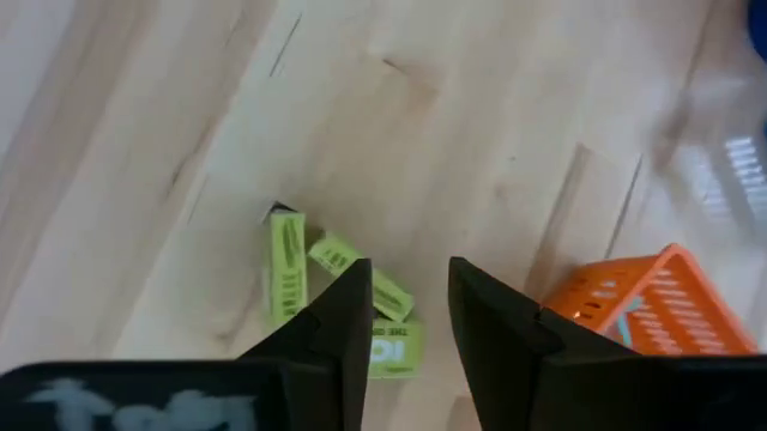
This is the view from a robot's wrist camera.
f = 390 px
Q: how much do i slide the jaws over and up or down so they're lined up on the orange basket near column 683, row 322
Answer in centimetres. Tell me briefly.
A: Adjust 14.3 cm right and 6.6 cm down.
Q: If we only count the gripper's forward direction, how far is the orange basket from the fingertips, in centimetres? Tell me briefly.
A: Still 7.1 cm.
